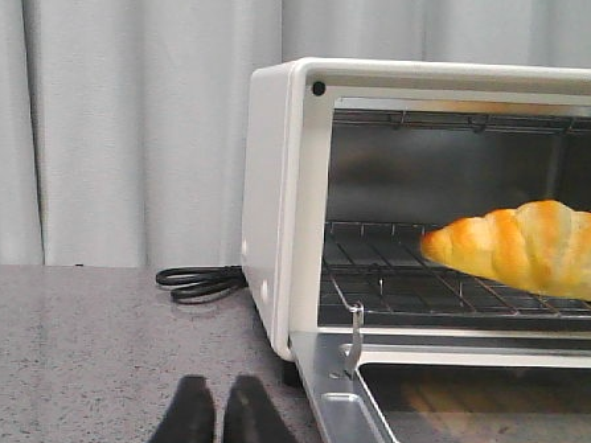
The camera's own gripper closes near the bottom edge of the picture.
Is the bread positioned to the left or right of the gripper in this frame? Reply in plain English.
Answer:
I'm going with right.
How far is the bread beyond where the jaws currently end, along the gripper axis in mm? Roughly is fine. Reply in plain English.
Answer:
241 millimeters along the approach axis.
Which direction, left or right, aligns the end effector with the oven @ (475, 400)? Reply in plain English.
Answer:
The answer is right.
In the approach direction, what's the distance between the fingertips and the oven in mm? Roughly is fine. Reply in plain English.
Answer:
Estimated 251 millimeters.
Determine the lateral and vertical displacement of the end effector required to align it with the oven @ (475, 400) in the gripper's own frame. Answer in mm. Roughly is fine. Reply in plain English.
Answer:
Move 163 millimeters to the right and 168 millimeters down.
